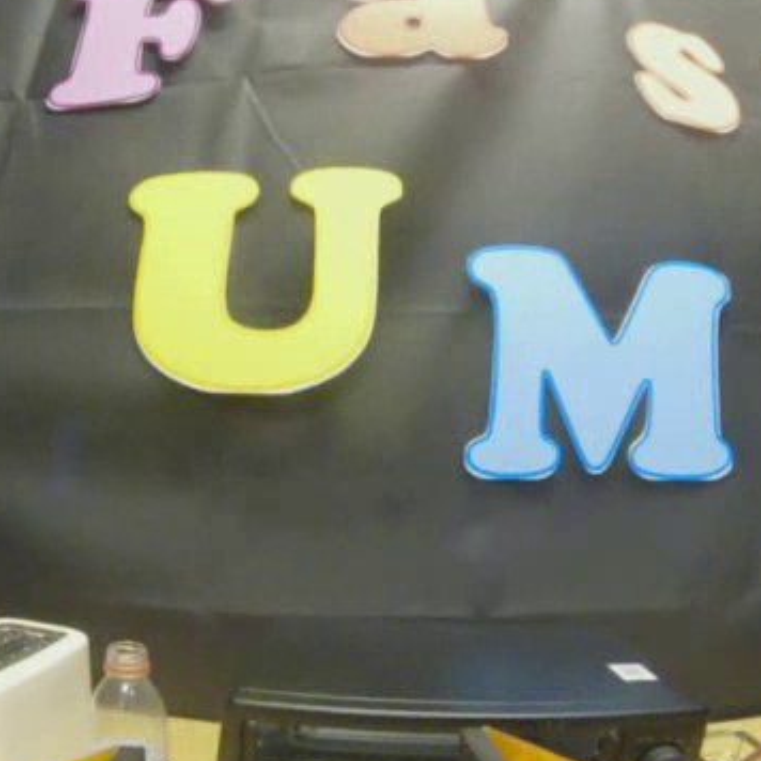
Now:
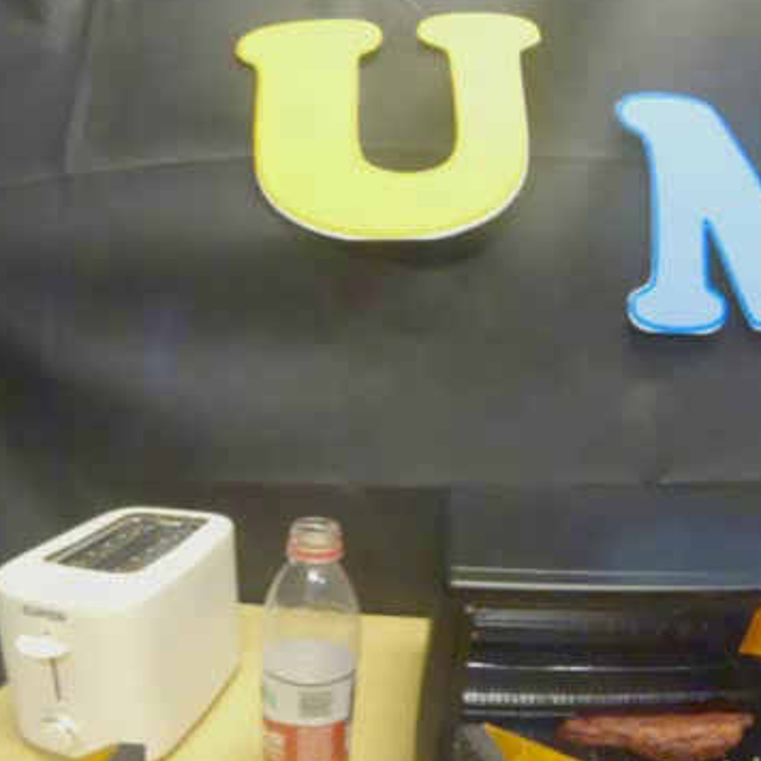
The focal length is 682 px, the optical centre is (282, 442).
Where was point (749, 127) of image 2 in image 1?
[600, 273]
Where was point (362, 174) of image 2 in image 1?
[225, 330]
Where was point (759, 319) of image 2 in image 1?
[595, 463]
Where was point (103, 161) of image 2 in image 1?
[4, 299]
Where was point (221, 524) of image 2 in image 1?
[77, 638]
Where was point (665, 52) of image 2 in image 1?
[528, 198]
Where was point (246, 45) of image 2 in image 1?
[138, 195]
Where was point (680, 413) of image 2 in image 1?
[510, 548]
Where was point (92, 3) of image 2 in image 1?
[12, 135]
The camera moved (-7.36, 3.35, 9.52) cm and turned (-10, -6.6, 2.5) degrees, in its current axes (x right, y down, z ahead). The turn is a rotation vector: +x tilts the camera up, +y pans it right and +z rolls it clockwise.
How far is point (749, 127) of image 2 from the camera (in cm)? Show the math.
In image 1: (600, 273)
Lens distortion: too large to triangulate
Depth: about 60.8 cm
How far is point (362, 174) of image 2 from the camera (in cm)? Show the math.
In image 1: (225, 330)
Lens distortion: too large to triangulate
Depth: about 70.5 cm
